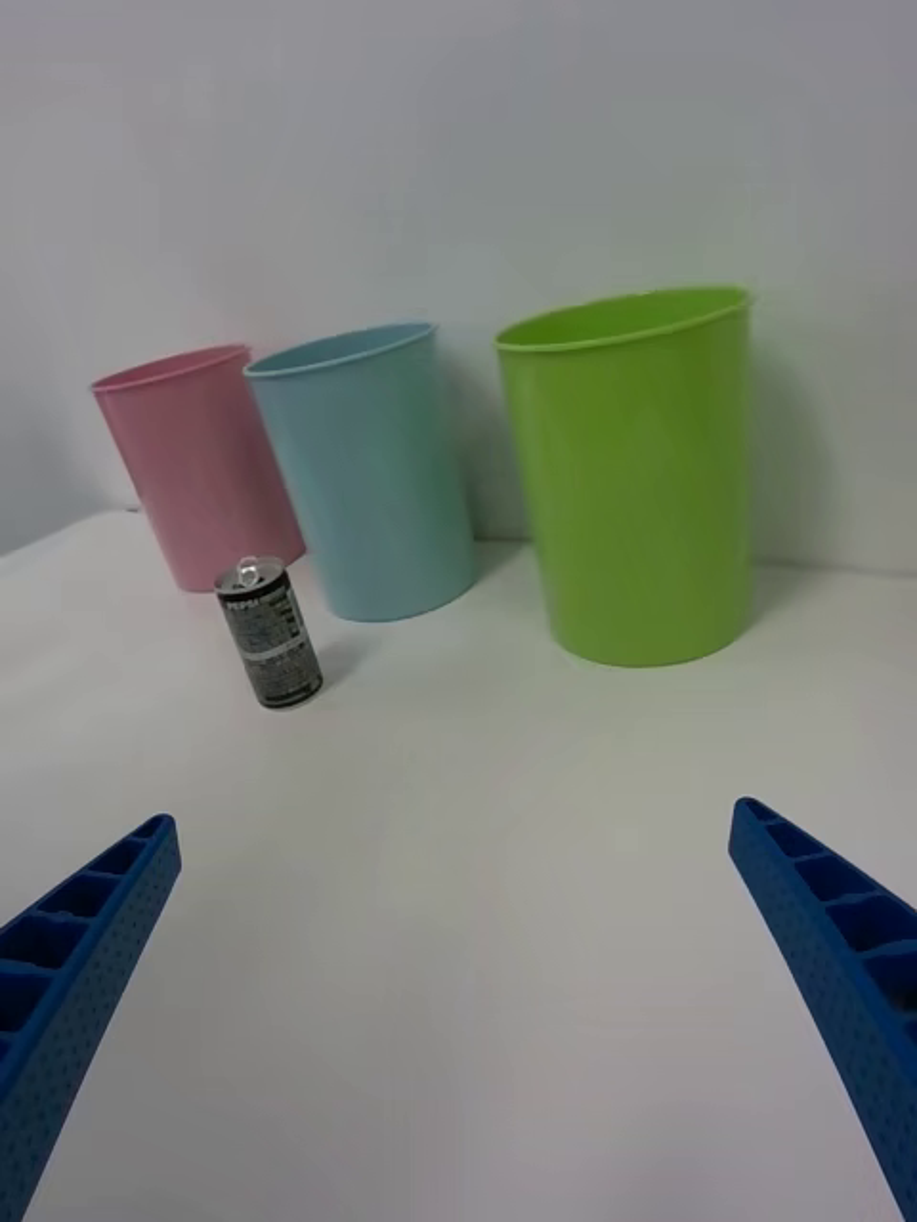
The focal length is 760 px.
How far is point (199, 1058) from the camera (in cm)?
32.8
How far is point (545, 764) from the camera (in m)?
0.45
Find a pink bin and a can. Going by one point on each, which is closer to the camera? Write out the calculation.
Pink bin: at (190, 464), depth ≈ 72.7 cm
Can: at (266, 634), depth ≈ 53.5 cm
Comparison: 53.5 < 72.7
Answer: can
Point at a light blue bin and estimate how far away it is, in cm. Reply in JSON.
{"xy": [373, 470], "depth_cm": 59.3}
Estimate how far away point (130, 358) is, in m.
0.94
